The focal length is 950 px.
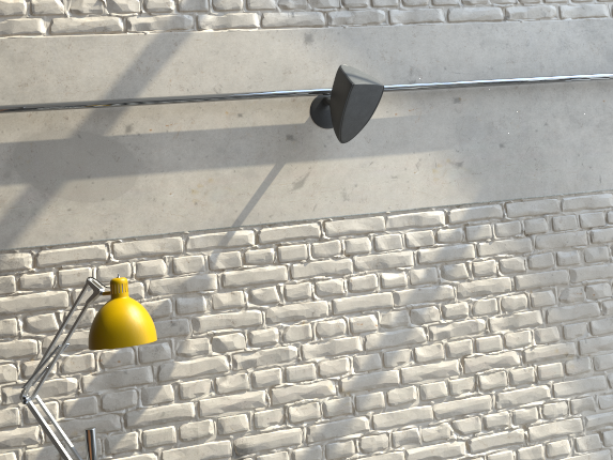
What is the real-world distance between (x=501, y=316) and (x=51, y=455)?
182cm

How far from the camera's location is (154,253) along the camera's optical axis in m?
3.67

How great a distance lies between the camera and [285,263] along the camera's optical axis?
3.79 meters

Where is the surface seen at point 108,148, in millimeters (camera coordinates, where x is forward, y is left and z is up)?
(3635, 744, 312)

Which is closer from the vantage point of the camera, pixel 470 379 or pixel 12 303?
pixel 12 303

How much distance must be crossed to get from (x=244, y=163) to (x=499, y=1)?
134cm

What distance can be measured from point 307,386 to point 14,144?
4.71 feet

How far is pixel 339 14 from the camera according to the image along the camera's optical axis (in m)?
3.86

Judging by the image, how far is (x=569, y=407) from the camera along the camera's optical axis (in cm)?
407

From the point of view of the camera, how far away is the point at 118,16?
12.0 feet

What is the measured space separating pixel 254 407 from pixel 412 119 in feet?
4.29

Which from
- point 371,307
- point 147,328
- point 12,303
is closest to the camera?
point 147,328

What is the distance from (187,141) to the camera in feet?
12.2

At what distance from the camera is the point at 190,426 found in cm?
369

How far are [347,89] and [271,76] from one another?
41cm

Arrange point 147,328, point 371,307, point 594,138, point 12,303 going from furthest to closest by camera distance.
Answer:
point 594,138
point 371,307
point 12,303
point 147,328

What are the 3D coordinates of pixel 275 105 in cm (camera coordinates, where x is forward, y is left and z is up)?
(379, 13, 50)

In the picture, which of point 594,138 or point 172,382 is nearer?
point 172,382

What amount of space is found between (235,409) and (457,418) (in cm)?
91

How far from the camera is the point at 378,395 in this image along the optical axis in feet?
12.7

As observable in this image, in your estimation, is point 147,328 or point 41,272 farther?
point 41,272

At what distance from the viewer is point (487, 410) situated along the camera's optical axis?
157 inches

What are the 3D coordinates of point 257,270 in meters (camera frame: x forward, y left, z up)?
(3.76, 0.19, -0.15)
